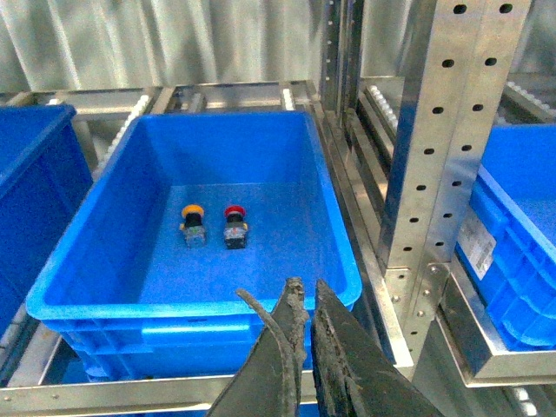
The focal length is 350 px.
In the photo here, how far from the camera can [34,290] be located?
0.33 metres

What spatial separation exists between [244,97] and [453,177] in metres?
0.83

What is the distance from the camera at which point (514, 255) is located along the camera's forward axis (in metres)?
0.42

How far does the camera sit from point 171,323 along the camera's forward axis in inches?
13.10

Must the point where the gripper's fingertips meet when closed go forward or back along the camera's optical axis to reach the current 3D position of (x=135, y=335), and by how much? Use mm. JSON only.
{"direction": "forward", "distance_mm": 255}

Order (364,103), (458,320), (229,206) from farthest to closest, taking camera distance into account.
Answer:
(364,103) → (229,206) → (458,320)

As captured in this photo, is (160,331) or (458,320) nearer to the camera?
(160,331)

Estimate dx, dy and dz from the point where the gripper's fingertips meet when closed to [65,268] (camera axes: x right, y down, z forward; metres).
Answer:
(-0.236, 0.037, 0.267)

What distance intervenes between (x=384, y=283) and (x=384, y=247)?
0.173 ft

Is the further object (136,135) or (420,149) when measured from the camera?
(136,135)

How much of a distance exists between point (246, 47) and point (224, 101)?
190 millimetres

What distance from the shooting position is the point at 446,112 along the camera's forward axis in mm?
362

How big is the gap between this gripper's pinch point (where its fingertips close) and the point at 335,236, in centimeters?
29.2

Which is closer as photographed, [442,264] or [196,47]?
[442,264]

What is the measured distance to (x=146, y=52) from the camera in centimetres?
109.6

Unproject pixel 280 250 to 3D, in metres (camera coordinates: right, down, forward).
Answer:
(0.003, 0.065, 0.590)

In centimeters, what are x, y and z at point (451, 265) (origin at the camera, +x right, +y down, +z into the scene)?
(26.1, 8.0, 52.1)

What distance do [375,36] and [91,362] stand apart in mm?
1214

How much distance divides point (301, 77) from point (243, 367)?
1228 millimetres

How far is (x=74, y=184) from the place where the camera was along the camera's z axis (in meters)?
0.67

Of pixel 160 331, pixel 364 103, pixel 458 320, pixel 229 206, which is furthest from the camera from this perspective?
pixel 364 103

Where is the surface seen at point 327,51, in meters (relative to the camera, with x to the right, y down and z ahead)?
(0.142, -0.463, 0.990)

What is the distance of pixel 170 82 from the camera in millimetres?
1151

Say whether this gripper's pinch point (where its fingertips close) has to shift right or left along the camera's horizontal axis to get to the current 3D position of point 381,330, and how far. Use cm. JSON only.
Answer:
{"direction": "right", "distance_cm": 12.7}

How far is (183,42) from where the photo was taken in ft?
3.56

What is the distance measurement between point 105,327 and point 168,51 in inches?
39.66

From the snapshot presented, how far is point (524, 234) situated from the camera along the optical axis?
0.39 m
